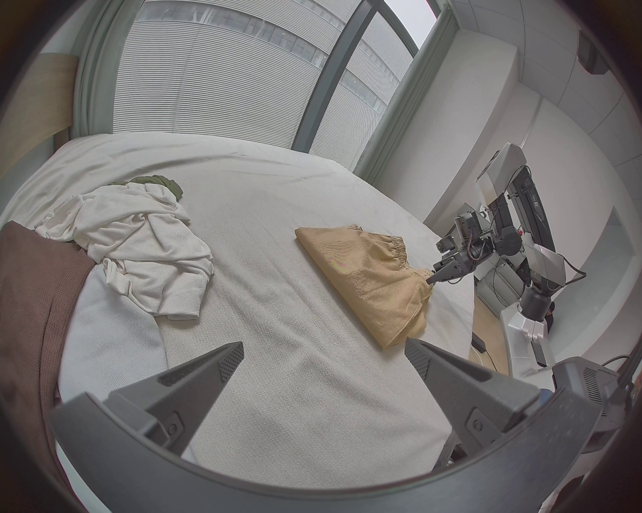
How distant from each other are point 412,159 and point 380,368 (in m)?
2.136

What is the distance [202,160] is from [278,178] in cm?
25.6

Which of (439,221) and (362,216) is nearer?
(362,216)

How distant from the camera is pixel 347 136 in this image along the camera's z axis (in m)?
1.434

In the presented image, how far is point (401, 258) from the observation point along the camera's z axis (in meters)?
0.378

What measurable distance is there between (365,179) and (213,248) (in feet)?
6.320

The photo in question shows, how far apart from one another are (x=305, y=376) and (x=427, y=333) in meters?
0.254

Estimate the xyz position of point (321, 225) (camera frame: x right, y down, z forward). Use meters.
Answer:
(0.002, -0.077, 0.422)

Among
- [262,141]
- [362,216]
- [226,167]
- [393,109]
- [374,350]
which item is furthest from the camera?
[393,109]

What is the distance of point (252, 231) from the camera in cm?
30.3

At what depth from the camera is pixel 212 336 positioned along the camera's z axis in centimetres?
15.4

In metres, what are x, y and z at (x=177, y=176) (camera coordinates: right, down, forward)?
(-0.350, -0.195, 0.322)

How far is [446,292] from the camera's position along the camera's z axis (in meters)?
0.440

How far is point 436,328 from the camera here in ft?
1.003

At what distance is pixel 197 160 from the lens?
42.1 cm

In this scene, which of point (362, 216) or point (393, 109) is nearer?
point (362, 216)

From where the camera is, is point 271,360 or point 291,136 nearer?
point 271,360

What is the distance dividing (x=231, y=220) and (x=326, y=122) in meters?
1.423

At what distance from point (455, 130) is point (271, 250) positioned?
2.192 m

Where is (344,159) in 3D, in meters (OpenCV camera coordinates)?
(0.246, -1.000, 1.628)

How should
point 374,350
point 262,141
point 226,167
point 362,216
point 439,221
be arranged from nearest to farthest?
point 374,350 → point 226,167 → point 362,216 → point 262,141 → point 439,221

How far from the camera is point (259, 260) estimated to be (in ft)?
0.853

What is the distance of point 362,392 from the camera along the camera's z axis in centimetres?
16.7
